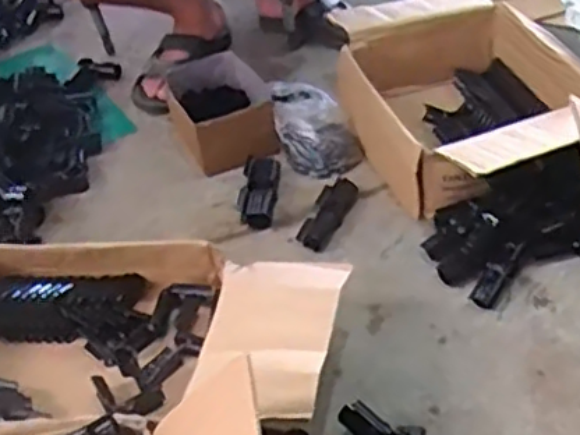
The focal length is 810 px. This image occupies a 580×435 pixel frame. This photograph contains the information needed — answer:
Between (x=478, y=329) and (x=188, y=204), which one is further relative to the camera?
(x=188, y=204)

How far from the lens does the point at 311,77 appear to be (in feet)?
4.803

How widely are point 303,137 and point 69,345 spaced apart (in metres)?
0.493

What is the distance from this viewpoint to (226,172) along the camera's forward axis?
50.19 inches

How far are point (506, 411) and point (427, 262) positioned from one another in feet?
0.834

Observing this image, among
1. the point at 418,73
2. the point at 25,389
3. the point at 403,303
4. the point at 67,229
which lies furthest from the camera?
the point at 418,73

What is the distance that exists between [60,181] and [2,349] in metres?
0.343

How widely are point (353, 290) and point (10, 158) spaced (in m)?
0.577

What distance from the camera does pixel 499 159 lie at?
3.189 ft

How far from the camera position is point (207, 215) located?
1.240 meters

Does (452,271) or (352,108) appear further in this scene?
(352,108)

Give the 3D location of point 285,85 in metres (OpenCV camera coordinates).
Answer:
(-0.009, -0.235, 1.439)

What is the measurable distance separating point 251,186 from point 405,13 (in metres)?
0.409

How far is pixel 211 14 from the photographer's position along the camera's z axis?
1482 mm

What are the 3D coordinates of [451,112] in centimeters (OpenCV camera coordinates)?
(26.1, -17.1, 129.7)

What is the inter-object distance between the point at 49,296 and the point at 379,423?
454mm

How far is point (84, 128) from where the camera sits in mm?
1392

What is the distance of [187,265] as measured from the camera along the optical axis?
101.2 centimetres

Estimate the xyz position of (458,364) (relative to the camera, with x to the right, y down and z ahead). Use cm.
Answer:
(20.4, 17.9, 97.0)

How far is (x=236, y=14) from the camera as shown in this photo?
1.646 meters

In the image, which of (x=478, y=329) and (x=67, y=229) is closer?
(x=478, y=329)

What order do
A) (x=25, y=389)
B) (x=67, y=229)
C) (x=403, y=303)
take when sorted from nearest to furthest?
(x=25, y=389) → (x=403, y=303) → (x=67, y=229)

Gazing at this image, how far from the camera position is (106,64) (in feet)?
5.107
